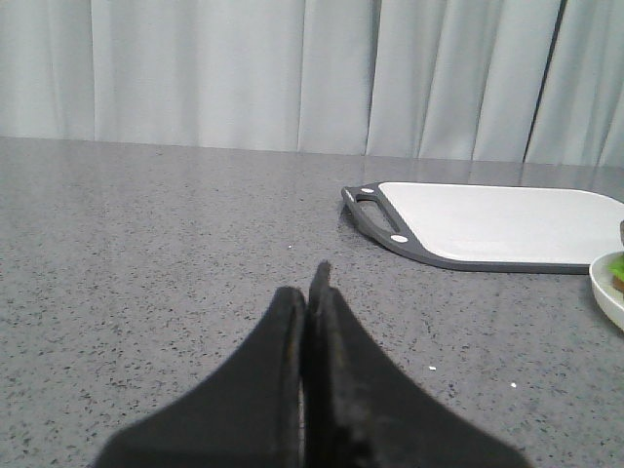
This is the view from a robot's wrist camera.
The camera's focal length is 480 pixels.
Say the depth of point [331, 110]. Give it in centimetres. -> Approximately 76.3 cm.
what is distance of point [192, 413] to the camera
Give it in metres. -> Approximately 0.061 m.
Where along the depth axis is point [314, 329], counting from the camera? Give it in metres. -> Approximately 0.106 m.
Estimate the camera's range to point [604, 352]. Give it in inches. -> Approximately 11.8 in.
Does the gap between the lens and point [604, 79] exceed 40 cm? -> Yes.
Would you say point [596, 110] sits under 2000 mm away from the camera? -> Yes.
